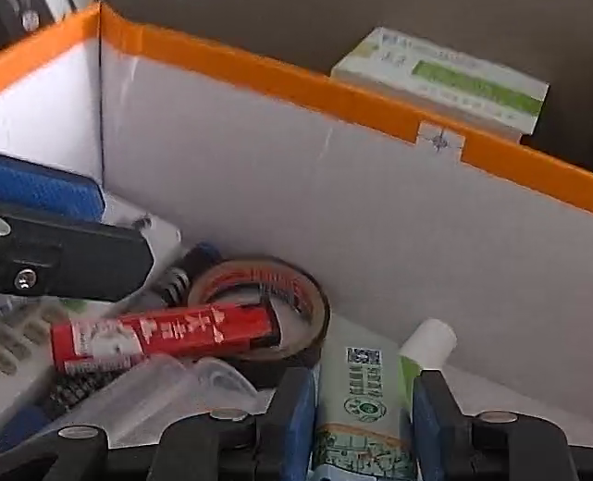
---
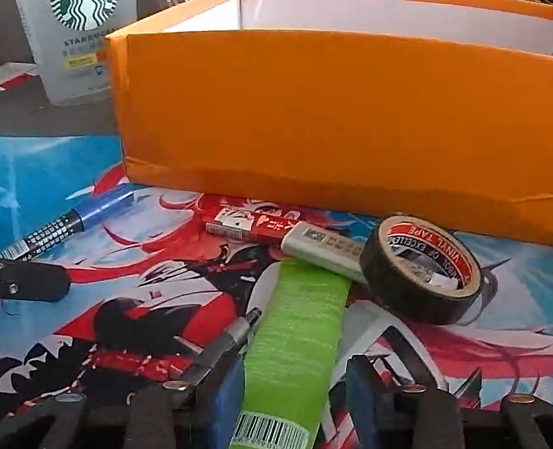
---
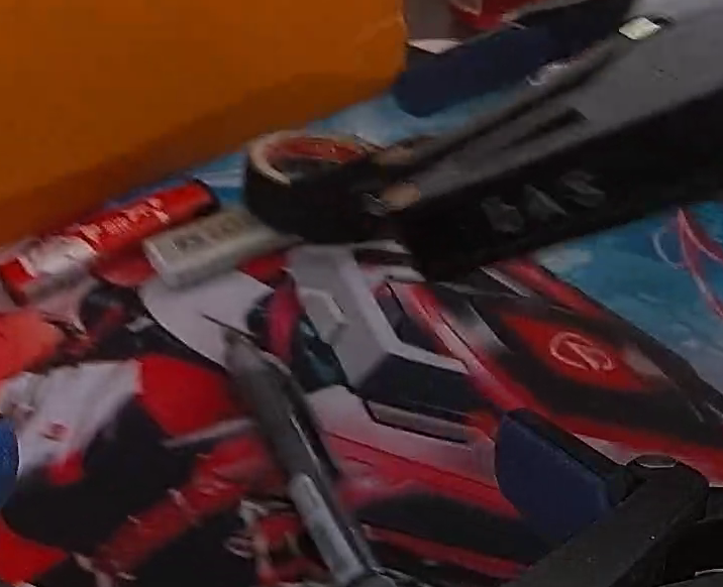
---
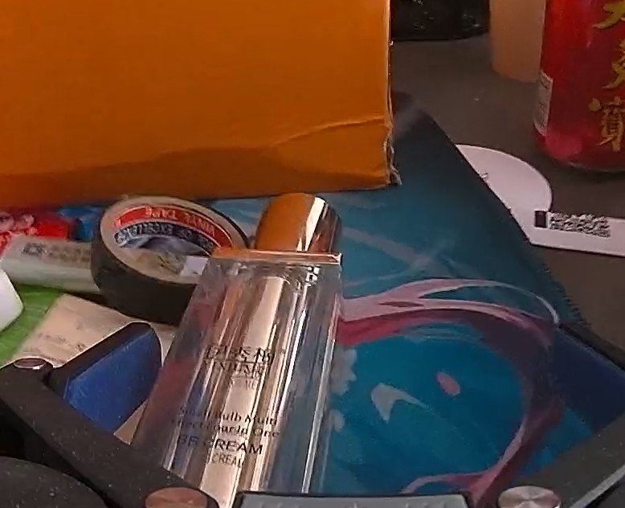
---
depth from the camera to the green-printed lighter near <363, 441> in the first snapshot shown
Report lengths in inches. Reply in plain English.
Depth: 5.0 inches.
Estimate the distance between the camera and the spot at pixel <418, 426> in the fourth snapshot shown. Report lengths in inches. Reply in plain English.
6.4 inches, roughly.
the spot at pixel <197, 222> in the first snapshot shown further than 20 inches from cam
no
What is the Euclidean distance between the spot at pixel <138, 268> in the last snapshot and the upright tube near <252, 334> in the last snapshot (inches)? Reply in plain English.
2.9 inches
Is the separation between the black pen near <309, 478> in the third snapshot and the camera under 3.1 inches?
no
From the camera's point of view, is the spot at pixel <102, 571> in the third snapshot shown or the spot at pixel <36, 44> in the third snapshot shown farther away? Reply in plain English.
The spot at pixel <36, 44> in the third snapshot shown, by depth.
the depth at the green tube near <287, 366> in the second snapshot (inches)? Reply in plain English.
Depth: 6.8 inches.
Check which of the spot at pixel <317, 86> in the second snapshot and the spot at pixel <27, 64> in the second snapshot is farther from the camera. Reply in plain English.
The spot at pixel <27, 64> in the second snapshot, I'd say.
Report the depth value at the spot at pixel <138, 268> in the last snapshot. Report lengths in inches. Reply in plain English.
Approximately 7.2 inches.
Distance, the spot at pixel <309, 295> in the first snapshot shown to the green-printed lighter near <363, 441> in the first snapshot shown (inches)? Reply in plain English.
roughly 5.4 inches
